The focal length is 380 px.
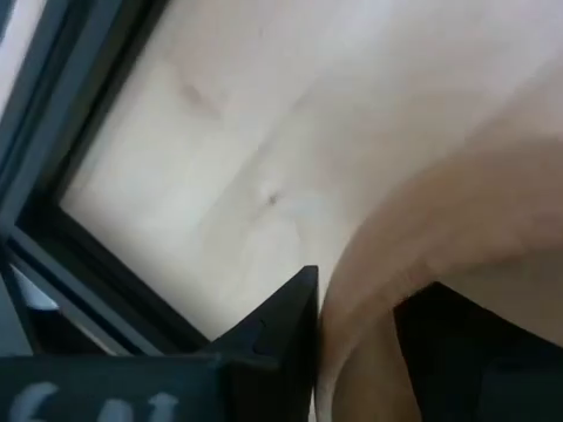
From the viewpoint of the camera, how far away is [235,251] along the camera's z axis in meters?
0.152

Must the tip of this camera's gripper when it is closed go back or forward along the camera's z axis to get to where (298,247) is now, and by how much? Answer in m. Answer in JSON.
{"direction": "forward", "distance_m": 0.034}

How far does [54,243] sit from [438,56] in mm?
159

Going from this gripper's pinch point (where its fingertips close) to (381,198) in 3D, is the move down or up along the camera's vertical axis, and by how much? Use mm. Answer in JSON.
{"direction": "up", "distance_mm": 24}

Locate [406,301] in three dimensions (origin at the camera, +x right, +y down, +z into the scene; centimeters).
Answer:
(3.0, 2.2, 8.7)

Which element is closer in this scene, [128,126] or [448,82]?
[448,82]

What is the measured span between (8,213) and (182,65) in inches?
3.68

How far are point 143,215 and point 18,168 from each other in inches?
1.88

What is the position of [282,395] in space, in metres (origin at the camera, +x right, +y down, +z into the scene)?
(0.000, 0.028, 0.056)

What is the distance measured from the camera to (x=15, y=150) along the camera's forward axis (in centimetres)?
15.2

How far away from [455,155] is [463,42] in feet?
0.105

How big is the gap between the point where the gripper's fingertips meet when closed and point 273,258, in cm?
4.6

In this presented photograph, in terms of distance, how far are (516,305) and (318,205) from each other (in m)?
0.074

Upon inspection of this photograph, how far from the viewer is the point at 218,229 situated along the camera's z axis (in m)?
0.151

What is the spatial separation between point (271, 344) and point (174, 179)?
0.335 feet

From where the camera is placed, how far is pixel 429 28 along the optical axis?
0.104 metres

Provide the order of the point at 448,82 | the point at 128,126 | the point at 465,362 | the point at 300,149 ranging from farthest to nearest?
the point at 128,126 > the point at 300,149 > the point at 448,82 > the point at 465,362

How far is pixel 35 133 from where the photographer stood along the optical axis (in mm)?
146

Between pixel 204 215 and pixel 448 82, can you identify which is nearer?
pixel 448 82

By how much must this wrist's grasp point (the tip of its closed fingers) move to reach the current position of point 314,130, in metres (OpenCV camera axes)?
(-0.010, -0.047, 0.017)

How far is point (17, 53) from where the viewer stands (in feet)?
0.504

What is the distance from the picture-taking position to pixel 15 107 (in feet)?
0.472

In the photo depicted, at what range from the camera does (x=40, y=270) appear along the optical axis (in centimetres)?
16.7

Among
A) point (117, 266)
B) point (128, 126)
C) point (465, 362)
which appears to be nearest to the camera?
point (465, 362)

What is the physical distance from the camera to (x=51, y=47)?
0.130 meters

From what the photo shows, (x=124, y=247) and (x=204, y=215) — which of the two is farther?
(x=124, y=247)

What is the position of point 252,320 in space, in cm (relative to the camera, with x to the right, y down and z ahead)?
(-0.5, 2.0, 7.1)
